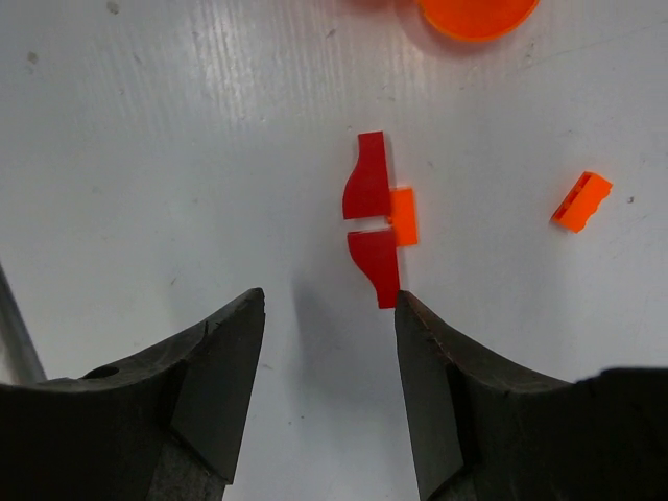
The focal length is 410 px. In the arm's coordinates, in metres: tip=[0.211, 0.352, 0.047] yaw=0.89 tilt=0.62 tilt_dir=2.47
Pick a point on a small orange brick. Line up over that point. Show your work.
Small orange brick: pixel (404, 216)
Spot straight below the gripper: (331, 269)
Error right in the picture ≈ 0.030 m
Error up in the picture ≈ 0.026 m
Picture right, in the arm's axes = (cos(yaw), sin(yaw)) = (cos(0.89), sin(0.89)) = (0.629, 0.777)
Picture up, in the arm's axes = (-sin(yaw), cos(yaw)) = (-0.777, 0.629)
Move = error right × picture right + error up × picture up = 0.030 × (0.629, 0.777) + 0.026 × (-0.777, 0.629) = (-0.001, 0.040) m
Goal = tip + move = (0.211, 0.352) + (-0.001, 0.040) = (0.210, 0.392) m
Length of the move = √((-0.001)² + 0.040²) = 0.040 m
Lined up before the move (within 0.02 m)? 0.040 ≥ 0.02, so no
